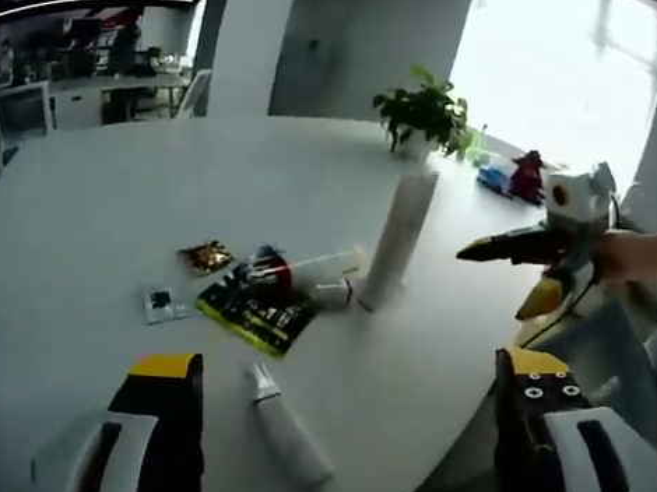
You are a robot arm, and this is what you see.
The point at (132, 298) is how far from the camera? 29 cm
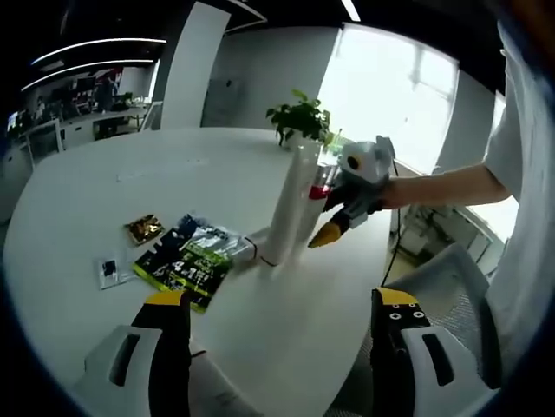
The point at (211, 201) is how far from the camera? 38 cm
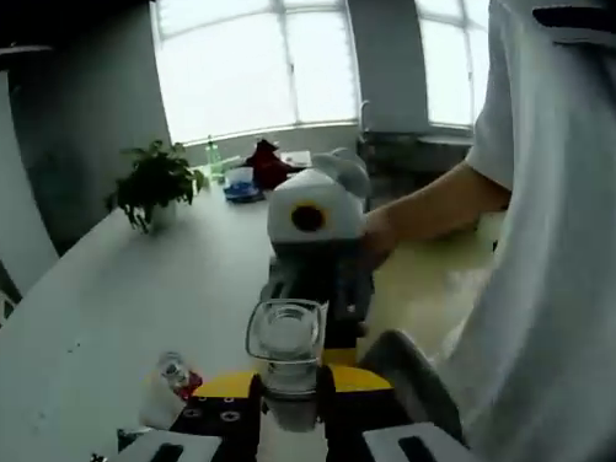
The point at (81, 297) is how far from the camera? 57 cm
